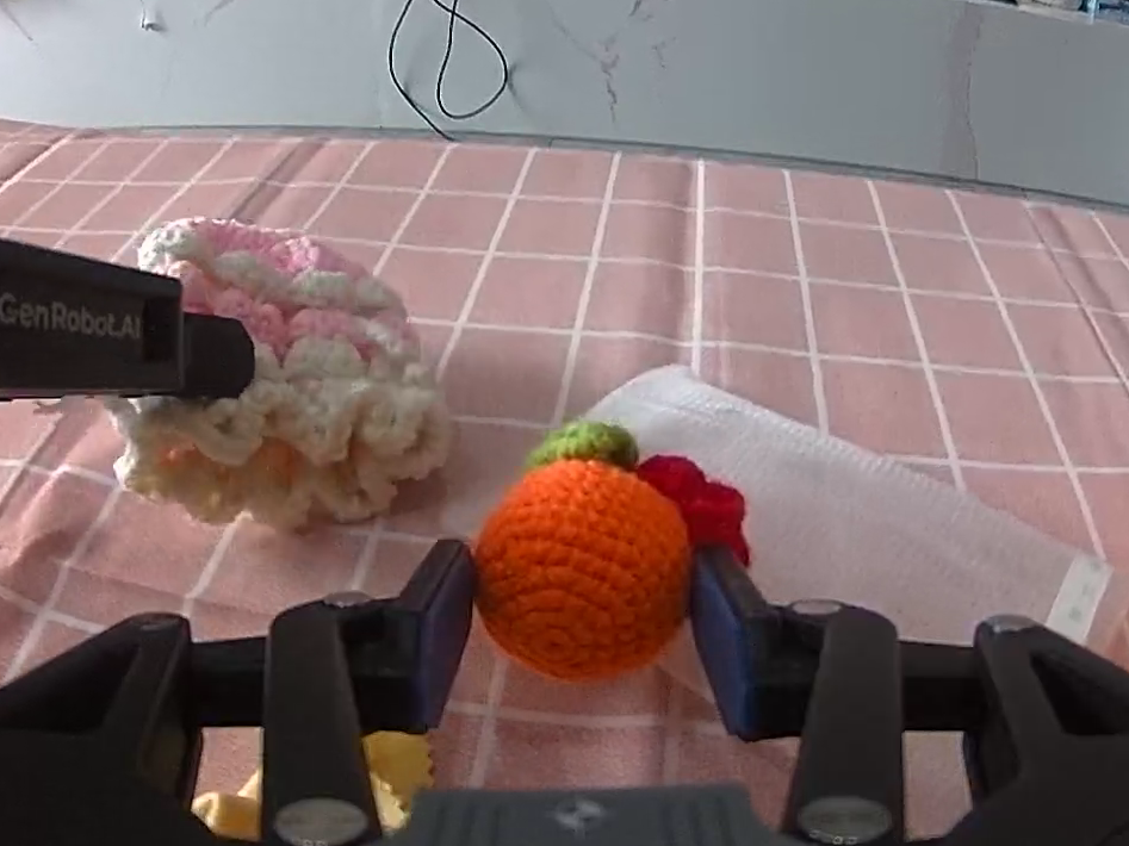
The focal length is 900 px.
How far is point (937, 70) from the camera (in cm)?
125.5
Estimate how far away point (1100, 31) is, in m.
1.167
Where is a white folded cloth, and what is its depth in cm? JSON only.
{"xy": [839, 492], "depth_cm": 21.3}
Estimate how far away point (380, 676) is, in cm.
8.7
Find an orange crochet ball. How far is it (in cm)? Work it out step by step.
Position in the image: (583, 582)
Opposite edges: (582, 459), (582, 683)
Size in pixels = 683 - 459 = 224 px
Physical size ~ 3.2 cm
Depth = focal length * physical size / size in pixels = 900 * 3.2 / 224 = 12.9 cm
